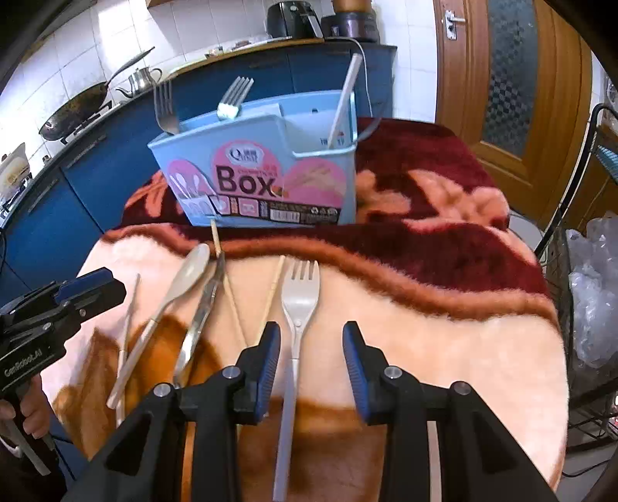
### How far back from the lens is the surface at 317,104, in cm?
17.3

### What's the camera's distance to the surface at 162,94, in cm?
15.9

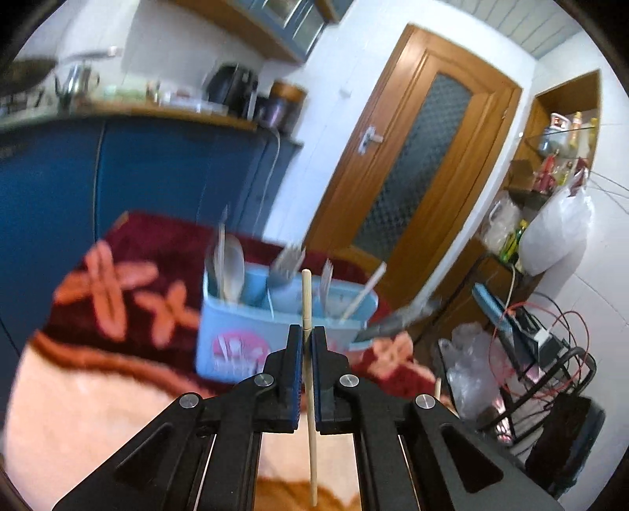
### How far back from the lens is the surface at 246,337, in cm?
19.5

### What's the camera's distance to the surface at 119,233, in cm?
31.9

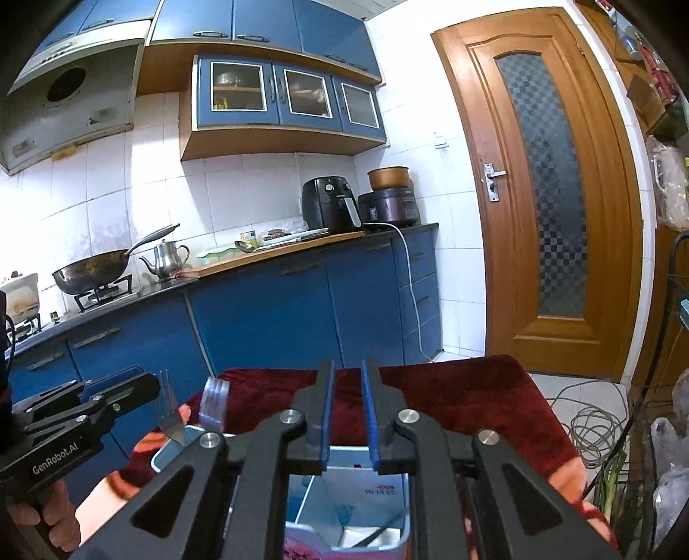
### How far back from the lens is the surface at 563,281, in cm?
89.0

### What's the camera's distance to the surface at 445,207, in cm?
128.1

